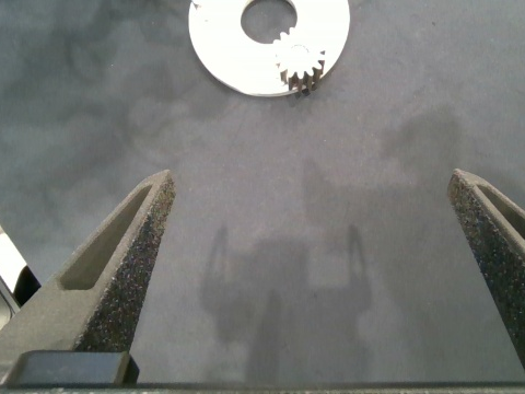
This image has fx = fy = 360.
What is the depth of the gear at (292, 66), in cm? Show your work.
True span ≈ 3.1 cm
Edges: (282, 79), (309, 46)
Span in the image = sqrt((309 - 282)^2 + (79 - 46)^2) = 43 px
Depth = focal length * true span / span in the image = 360 * 3.1 / 43 = 26.0 cm
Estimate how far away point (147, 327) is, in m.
0.282
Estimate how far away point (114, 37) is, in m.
0.313
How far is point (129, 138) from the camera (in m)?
0.302
